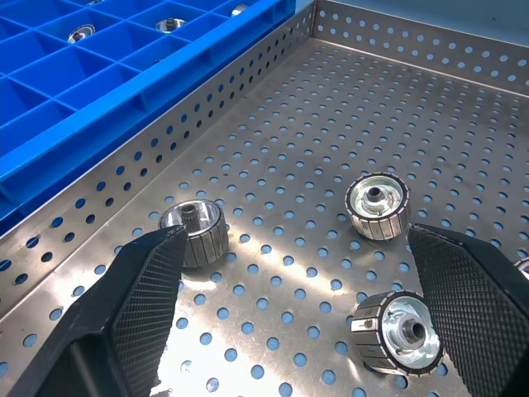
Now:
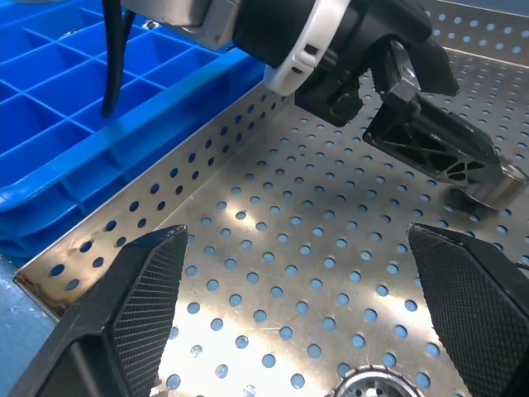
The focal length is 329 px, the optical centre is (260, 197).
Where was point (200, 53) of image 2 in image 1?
[123, 70]
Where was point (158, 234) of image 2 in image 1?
on the gripper
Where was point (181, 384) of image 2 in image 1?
out of view
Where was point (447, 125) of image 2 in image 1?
moved
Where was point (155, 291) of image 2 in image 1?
on the gripper
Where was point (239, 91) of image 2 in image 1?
[157, 112]
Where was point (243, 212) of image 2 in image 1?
hidden
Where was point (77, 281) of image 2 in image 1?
out of view
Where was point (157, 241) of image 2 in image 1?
on the gripper
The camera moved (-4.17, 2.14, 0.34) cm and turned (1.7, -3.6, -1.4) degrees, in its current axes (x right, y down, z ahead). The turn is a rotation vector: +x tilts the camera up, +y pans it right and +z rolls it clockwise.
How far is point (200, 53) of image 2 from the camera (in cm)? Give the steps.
Same point in image 1: (123, 70)
Lens distortion: small
Without the rotation = (123, 70) rotated by (-1.7, 3.6, 1.4) degrees = (151, 81)
Shift in x = 151 − 200 = -49 px
Pixels from centre = 151 − 260 = -109 px
Depth = (focal length × move right − pixels from centre × move ahead) / shift = (329 × (-4.17) − (-109) × 0.34) / (-49) = (-1371.93 − (-37.06)) / (-49) = -1334.87 / (-49) = 27.2 cm
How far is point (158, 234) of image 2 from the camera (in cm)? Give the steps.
Same point in image 1: it moves with the camera, so can't triangulate
Depth by eye ≈ 8.4 cm
